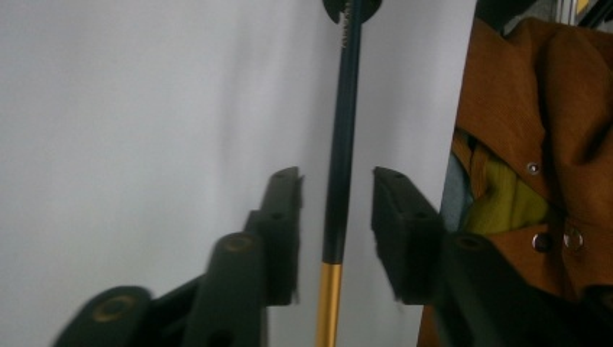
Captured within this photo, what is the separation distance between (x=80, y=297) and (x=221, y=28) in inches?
5.46

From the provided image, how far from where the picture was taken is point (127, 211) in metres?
0.139

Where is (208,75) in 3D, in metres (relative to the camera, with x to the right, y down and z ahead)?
(-0.047, -0.048, 0.153)

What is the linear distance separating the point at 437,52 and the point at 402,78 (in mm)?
30

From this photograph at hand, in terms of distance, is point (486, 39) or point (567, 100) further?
point (486, 39)

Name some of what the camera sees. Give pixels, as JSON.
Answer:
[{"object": "pen", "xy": [340, 145]}]

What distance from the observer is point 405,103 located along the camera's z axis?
0.177 meters

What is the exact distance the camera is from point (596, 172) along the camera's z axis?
19.4 cm

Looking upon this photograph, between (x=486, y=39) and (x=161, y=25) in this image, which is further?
(x=486, y=39)

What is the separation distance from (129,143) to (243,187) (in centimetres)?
5.5

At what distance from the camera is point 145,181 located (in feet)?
0.466

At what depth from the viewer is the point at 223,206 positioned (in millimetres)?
150

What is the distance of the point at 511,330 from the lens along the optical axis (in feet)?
0.156

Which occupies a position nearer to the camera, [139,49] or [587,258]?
[139,49]

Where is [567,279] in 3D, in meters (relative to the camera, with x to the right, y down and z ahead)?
(0.172, 0.070, 0.204)

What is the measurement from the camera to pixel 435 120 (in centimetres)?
18.1

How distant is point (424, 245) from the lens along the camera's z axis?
0.073 m

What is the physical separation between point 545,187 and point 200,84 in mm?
241
